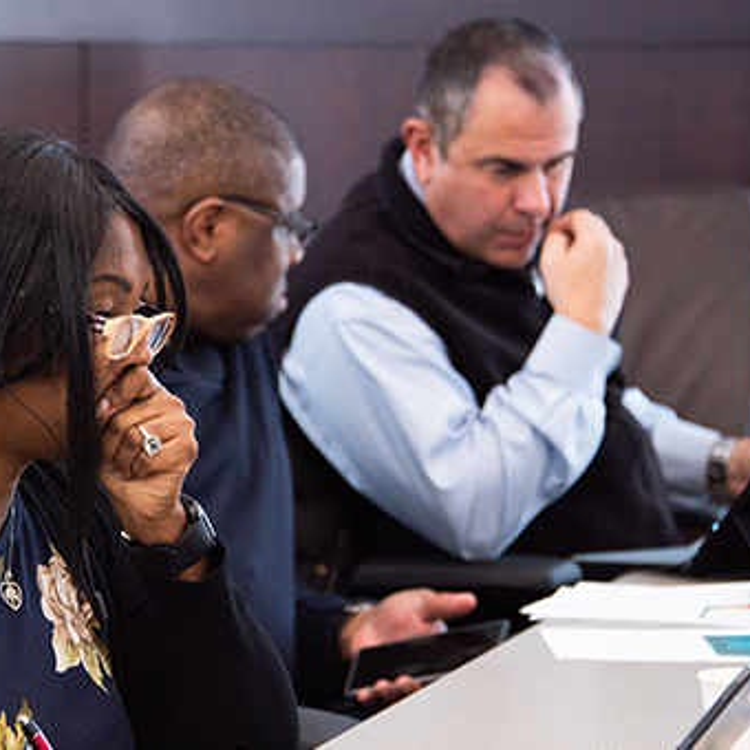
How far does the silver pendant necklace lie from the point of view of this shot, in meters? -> 1.38 m
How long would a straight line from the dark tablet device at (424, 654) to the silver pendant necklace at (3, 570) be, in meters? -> 0.51 m
